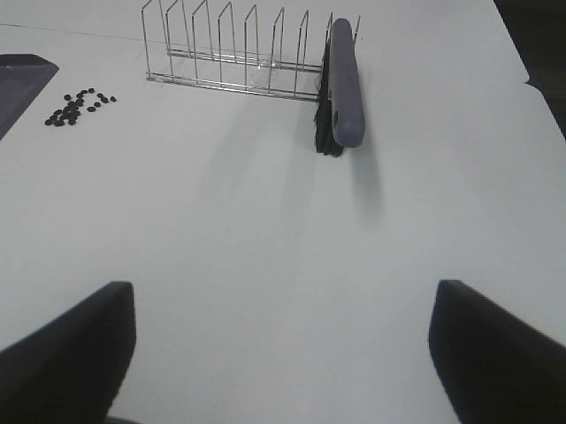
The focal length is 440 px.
Question: Vertical offset of the brush seen at column 340, row 85 w.r.t. gripper axis, gripper frame. (in cm)
Answer: up 2.0 centimetres

Question: How far forward, along the gripper's axis, is the brush seen at column 340, row 85 from the tips of the jaws in cm?
Answer: 33.7 centimetres

Question: lateral delta fingertips to the brush seen at column 340, row 85
(in cm)
Answer: right 6.3 centimetres

